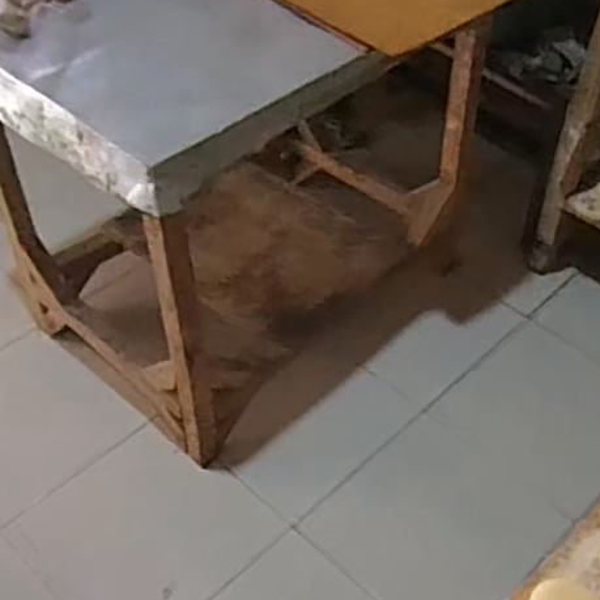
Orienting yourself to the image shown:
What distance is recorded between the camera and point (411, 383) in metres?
1.897

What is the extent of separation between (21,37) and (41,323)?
65.6 cm

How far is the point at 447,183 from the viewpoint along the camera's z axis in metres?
1.919

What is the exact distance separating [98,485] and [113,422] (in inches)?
6.68

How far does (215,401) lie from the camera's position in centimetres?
161.2

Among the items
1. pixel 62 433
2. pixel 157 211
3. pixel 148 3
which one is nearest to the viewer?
pixel 157 211

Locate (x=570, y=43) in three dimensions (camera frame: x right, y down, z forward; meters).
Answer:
(0.600, -0.564, 1.824)

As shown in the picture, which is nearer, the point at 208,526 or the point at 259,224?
the point at 208,526

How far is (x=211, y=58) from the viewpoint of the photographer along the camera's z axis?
1.424 m

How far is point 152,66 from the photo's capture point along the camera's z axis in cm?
139.5

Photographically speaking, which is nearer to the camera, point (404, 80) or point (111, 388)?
point (111, 388)

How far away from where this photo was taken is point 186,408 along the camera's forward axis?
5.179 ft

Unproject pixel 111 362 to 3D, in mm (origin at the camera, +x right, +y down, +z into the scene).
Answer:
(-411, 141, 1820)

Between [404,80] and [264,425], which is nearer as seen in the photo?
[264,425]

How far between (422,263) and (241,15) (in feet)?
2.523

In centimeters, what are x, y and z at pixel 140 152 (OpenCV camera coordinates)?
(-22.9, -21.1, 122.4)

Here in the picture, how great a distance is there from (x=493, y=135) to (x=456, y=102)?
455 mm

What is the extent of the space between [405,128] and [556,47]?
25.24 inches

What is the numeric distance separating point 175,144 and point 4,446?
0.788m

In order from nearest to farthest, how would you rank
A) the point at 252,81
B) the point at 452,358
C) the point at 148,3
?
the point at 252,81, the point at 148,3, the point at 452,358

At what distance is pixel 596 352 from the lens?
1.946m

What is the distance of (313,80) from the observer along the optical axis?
1.374m

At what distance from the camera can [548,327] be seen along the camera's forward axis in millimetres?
1980
